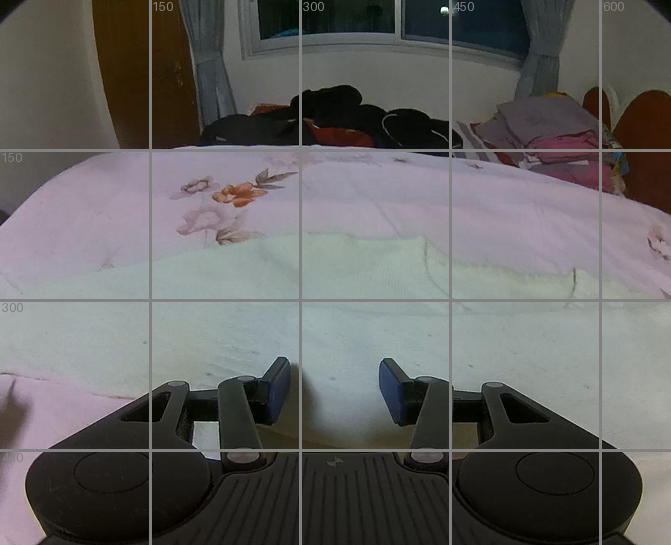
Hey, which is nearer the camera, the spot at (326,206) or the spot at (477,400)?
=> The spot at (477,400).
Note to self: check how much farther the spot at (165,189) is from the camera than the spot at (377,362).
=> ~16.3 centimeters.
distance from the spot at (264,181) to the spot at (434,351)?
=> ~26.5 centimeters.
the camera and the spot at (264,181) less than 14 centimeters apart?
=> No.
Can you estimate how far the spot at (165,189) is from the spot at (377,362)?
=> ~33.5 centimeters.
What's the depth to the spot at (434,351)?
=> ~18.0 centimeters.
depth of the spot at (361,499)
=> ~4.5 centimeters.
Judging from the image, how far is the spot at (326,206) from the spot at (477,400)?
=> ~24.5 centimeters.
